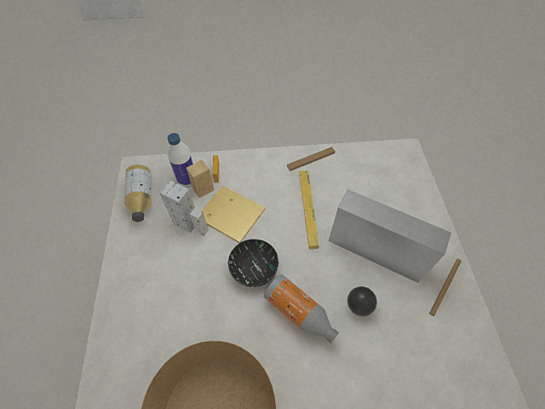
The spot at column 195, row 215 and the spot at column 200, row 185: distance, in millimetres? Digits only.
126

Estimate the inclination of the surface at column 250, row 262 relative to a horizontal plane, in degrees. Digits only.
1

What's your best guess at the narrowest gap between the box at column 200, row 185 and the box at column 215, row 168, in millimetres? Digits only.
13

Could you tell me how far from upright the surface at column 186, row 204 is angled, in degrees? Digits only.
0

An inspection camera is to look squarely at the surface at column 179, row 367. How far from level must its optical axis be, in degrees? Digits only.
6

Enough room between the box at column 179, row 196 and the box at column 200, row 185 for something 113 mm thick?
No.

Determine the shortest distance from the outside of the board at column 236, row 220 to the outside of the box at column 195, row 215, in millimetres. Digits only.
11

